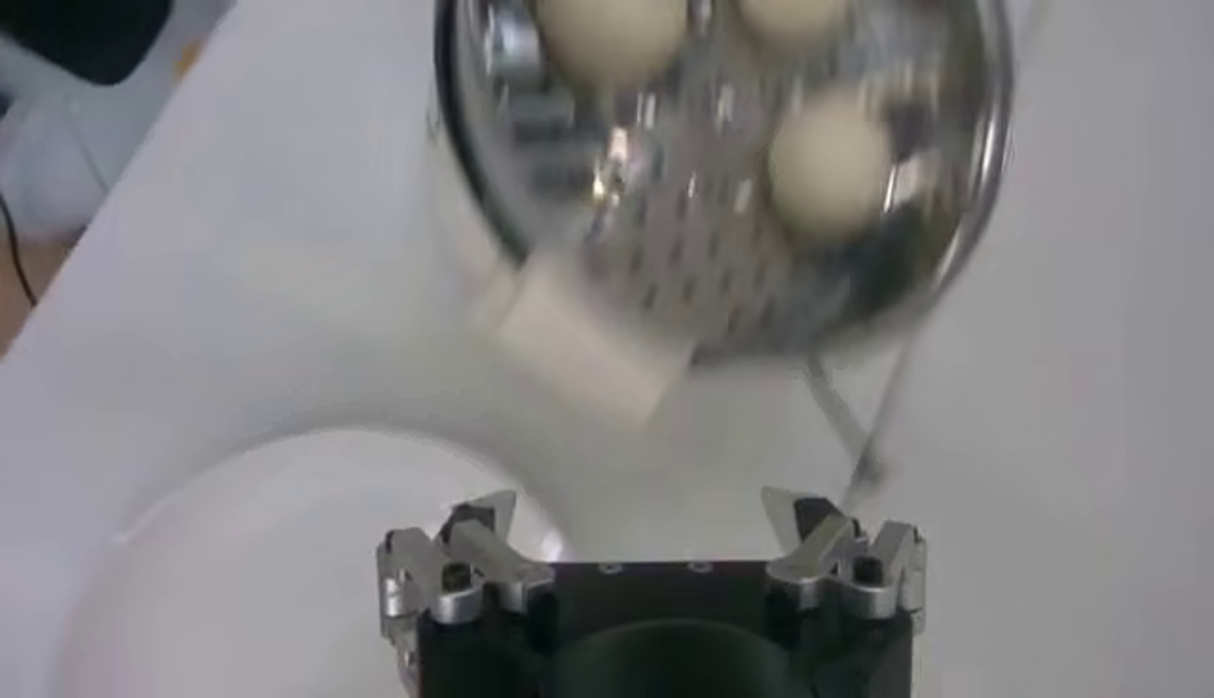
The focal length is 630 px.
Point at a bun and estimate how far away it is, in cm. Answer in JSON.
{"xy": [829, 162], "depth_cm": 33.2}
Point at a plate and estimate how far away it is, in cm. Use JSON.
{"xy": [230, 552], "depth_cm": 38.1}
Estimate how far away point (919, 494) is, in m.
0.583
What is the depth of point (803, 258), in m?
0.367
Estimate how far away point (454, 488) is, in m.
0.432
